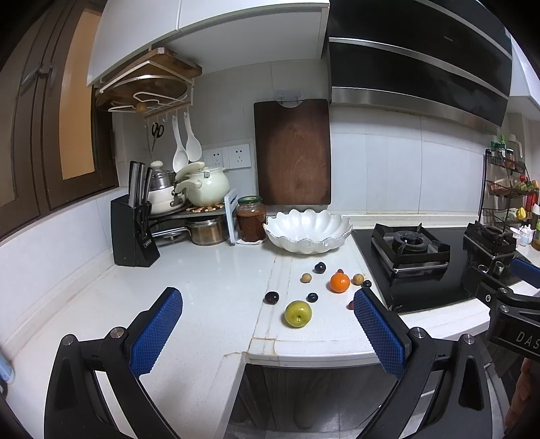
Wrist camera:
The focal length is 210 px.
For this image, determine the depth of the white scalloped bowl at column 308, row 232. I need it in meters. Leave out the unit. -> 0.733
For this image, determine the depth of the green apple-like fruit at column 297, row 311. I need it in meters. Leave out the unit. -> 0.332
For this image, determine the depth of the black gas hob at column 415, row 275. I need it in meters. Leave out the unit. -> 0.420
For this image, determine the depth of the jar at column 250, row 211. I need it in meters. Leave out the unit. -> 0.668
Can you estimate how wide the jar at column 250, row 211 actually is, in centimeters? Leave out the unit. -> 9.4
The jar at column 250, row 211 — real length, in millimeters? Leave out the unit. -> 154
